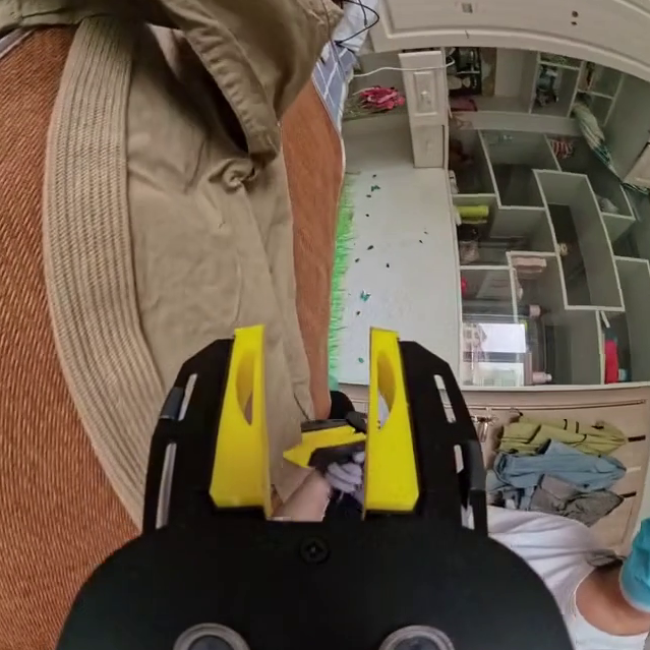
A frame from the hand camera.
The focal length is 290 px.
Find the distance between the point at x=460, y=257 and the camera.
234 centimetres

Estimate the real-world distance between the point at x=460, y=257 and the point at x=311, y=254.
200 centimetres

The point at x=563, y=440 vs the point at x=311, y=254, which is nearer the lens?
the point at x=311, y=254

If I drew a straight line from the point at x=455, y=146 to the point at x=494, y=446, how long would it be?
290 centimetres

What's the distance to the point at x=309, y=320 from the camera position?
79 centimetres

